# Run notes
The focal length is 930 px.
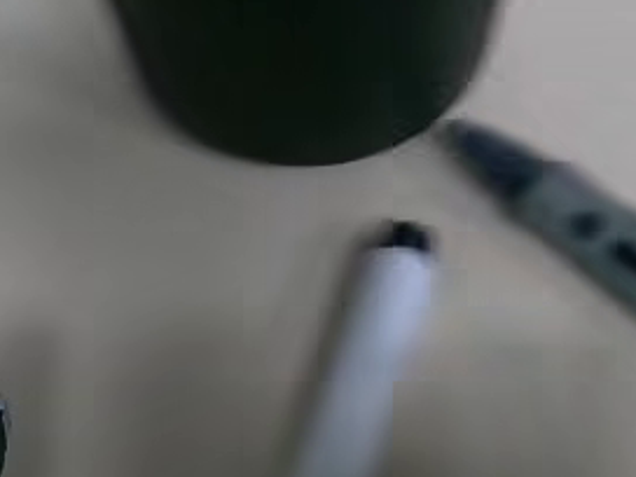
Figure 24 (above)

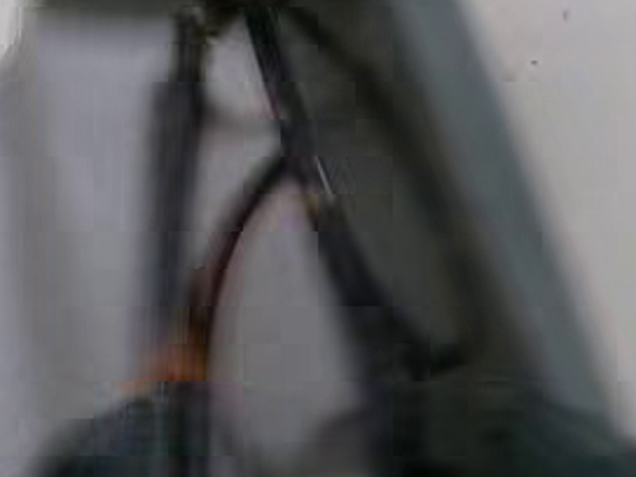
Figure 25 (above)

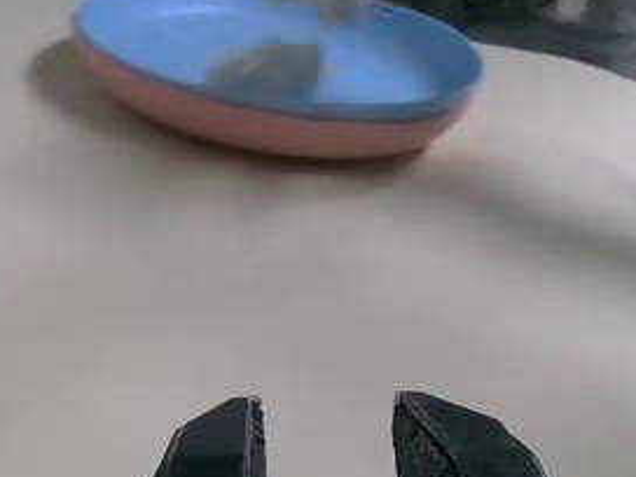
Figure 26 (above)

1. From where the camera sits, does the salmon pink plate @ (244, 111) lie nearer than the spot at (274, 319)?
nope
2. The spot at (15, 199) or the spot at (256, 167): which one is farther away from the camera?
spot at (256, 167)
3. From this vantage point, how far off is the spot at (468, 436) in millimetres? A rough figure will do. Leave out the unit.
82
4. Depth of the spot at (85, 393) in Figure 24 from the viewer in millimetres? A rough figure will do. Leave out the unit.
132
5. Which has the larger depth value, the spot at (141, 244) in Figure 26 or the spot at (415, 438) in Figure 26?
spot at (141, 244) in Figure 26
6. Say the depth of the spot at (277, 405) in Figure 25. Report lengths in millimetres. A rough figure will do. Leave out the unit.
123
